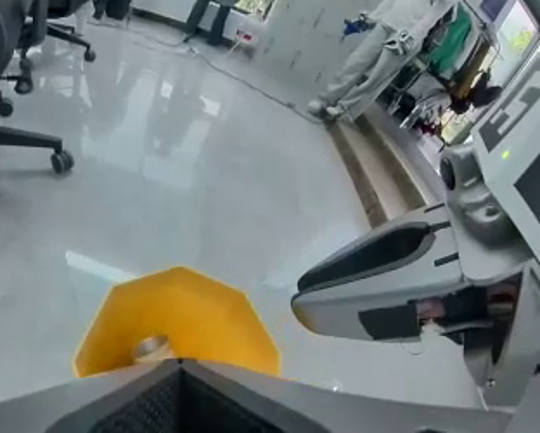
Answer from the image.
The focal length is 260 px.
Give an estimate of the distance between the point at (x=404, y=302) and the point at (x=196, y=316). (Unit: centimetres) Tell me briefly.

They're about 31.2 cm apart.

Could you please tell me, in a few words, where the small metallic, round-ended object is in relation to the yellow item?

Inside the yellow item.

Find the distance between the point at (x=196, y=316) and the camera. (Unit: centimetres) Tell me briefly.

I'd estimate 36.0 cm.

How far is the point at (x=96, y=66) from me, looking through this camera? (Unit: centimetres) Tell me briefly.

Around 111.8 cm.

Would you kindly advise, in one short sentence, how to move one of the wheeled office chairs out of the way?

Push it gently and let it roll on its casters across the smooth floor.

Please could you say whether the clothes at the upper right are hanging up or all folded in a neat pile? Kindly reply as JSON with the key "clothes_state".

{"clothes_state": "hanging"}

